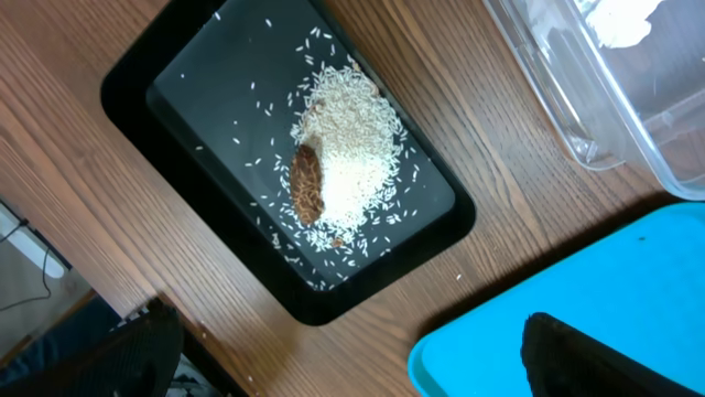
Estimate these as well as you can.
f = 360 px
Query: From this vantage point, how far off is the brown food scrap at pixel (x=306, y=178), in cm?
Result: 29.2 cm
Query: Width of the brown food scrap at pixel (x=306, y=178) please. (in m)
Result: 0.025 m
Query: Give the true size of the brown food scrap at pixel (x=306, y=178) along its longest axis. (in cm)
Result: 6.7 cm
